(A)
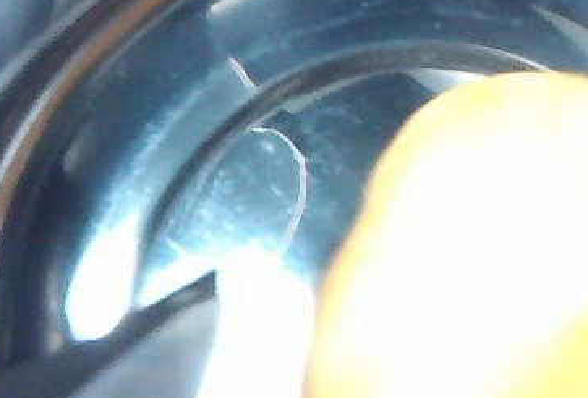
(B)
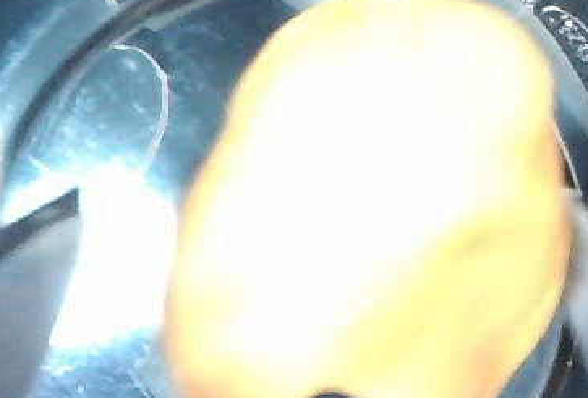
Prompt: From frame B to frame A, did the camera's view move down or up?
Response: Up.

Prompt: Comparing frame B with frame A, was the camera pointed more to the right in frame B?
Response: Yes.

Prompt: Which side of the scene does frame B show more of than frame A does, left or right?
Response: Right.

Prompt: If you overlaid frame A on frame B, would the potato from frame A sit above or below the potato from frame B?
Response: Below.

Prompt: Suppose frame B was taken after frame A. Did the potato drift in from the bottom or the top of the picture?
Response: The bottom.

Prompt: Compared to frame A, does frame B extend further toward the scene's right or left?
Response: Right.

